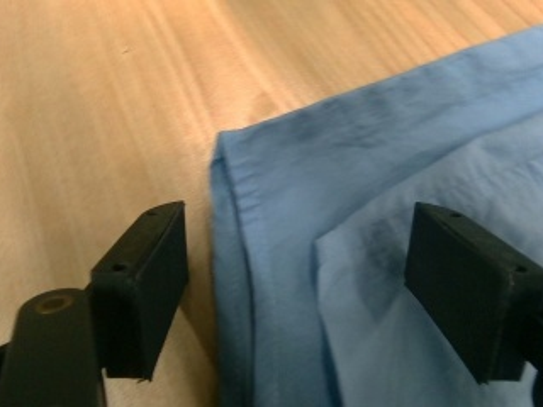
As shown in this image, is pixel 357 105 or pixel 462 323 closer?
pixel 462 323

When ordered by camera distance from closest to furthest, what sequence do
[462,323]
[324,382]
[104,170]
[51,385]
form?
[51,385] → [462,323] → [324,382] → [104,170]

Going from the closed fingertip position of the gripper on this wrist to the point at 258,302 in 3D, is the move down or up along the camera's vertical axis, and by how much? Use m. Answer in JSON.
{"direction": "down", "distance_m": 0.022}

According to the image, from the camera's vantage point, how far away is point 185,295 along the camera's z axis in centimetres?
10.5

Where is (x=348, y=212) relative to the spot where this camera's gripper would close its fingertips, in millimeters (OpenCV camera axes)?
(17, -4, 4)

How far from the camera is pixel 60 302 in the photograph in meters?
0.061

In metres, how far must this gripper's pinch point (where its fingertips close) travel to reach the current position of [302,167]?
0.021

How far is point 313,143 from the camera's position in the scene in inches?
4.97

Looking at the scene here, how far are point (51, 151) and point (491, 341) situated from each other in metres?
0.134

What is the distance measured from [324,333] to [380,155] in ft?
0.201

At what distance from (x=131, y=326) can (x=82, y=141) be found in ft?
0.277

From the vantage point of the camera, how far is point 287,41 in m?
0.145

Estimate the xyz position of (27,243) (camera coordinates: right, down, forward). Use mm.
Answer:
(-74, 12, 110)

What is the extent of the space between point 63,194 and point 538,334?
0.417 feet

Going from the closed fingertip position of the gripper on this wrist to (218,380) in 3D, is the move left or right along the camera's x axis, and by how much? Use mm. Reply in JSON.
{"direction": "left", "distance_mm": 21}

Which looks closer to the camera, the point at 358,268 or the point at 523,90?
the point at 358,268

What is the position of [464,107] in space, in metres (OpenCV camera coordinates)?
(0.070, -0.035, 0.134)

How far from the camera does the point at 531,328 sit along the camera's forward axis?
65 millimetres

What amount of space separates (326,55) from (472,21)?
0.211ft

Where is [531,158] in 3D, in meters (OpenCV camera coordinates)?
(0.088, -0.015, 0.125)

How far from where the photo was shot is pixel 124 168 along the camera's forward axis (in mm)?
121

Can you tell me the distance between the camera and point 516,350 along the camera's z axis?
0.221 ft

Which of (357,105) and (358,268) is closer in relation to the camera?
(358,268)

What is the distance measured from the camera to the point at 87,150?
0.406 feet

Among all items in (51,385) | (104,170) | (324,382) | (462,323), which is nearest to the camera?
(51,385)

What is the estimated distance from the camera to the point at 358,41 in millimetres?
146

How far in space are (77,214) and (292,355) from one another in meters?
0.078
